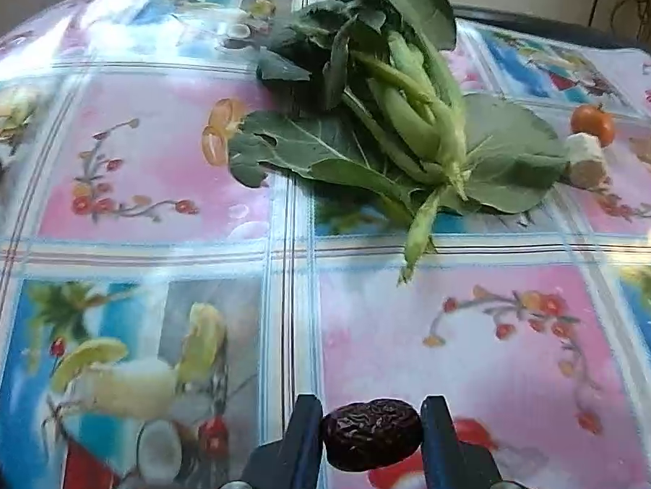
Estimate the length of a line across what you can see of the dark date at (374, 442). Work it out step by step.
True span: about 1.7 cm
Opposite edges: (366, 402), (379, 466)
Apparent span = sqrt((379 - 366)^2 + (466 - 402)^2) = 65 px
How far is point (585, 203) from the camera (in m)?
0.226
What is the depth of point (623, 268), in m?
0.200
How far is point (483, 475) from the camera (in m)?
0.083
